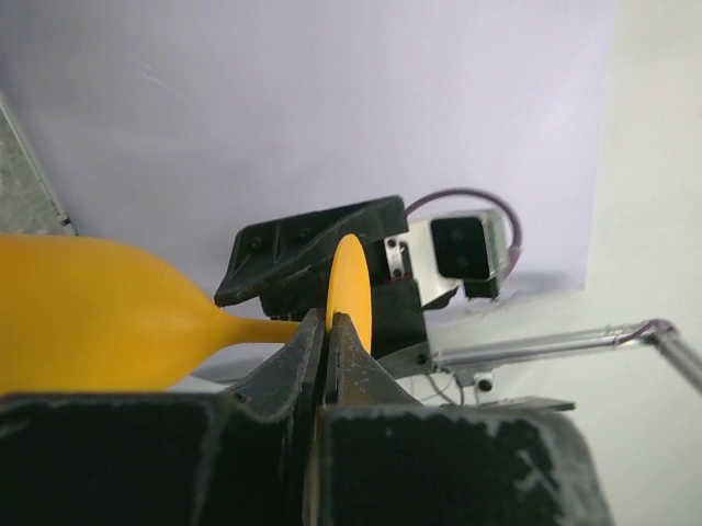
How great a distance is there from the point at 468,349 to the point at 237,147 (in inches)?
20.43

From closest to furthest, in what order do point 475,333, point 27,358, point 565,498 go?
1. point 565,498
2. point 27,358
3. point 475,333

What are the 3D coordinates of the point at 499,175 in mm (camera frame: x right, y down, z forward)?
(250, -151, 716)

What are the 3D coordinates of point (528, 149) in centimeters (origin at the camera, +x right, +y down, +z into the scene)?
(29.1, -19.0, 69.6)

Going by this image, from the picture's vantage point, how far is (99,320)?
0.15 metres

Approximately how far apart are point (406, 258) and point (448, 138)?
46.0 centimetres

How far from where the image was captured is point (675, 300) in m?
0.88

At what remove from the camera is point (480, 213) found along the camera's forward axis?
0.869ft

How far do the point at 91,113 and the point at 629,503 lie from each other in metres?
1.62

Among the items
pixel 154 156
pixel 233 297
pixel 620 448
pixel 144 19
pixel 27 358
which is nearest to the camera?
pixel 27 358

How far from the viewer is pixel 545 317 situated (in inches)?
34.61

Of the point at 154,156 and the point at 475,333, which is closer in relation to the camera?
the point at 154,156

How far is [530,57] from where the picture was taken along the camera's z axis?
24.72 inches

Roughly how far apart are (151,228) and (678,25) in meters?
0.88

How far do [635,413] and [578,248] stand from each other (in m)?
0.55

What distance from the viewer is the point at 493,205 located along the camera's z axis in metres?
0.74

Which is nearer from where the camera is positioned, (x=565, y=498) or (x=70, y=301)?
(x=565, y=498)

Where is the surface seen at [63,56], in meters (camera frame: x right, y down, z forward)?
(-0.412, -0.301, 0.609)

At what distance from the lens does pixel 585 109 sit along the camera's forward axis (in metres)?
0.67

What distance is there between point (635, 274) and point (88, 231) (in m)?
1.02

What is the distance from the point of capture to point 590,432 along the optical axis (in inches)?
42.66

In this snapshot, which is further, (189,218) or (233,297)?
(189,218)

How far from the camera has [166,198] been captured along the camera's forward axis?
707mm
